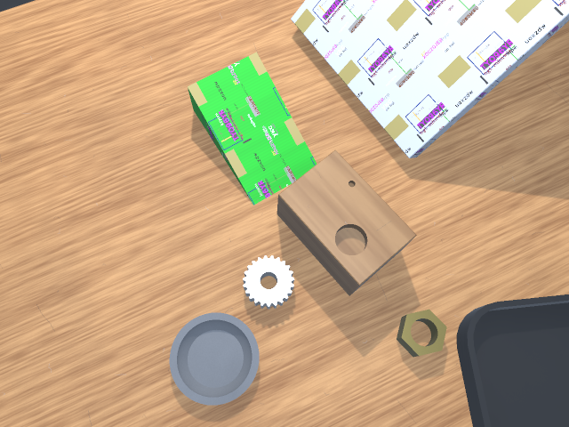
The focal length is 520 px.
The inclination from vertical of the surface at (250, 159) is 70 deg.
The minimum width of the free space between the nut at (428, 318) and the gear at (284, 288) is 0.07 m.
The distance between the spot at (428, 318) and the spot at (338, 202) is 0.09 m.
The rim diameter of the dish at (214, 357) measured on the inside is 0.05 m.
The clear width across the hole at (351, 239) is 0.02 m.
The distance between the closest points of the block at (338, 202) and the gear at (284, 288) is 0.02 m.
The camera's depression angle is 72 deg.
